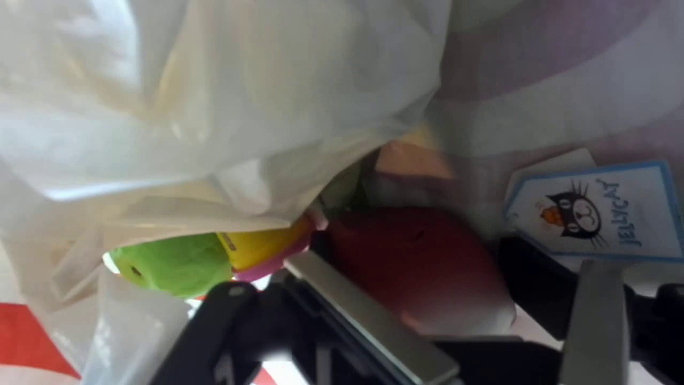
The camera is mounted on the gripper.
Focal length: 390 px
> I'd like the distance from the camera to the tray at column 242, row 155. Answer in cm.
Not in view
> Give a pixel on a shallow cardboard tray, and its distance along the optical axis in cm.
Not found
> Point to a plastic bag.
column 300, row 91
> How far away does point column 197, row 113 sit from the point where this was shot? Answer in cm.
10.6
> Is point column 597, row 130 in excess of 20 cm from the lens?
No
